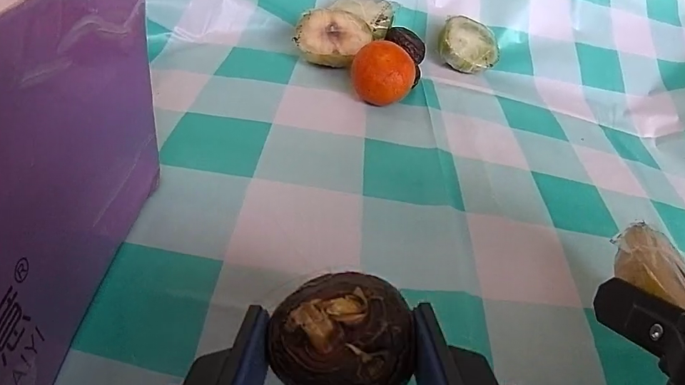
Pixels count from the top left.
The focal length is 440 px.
Dragging the teal-and-white checked plastic cloth at (x=484, y=192) to the right in the image: toward the centre or away from the centre?
Options: away from the centre | toward the centre
away from the centre

Would the orange at (x=381, y=67) need a longer hook than the dark fruit at (x=342, y=337) to pull it in to the camera?
Options: yes | no
yes

Towing the dark fruit at (x=342, y=337) and the orange at (x=381, y=67) away from the lens together, is the orange at (x=381, y=67) the trailing one?
Options: yes | no
no

Would the teal-and-white checked plastic cloth at (x=484, y=192) be on the right or left hand side of a person looking over the camera's shoulder?
Options: right | left
right

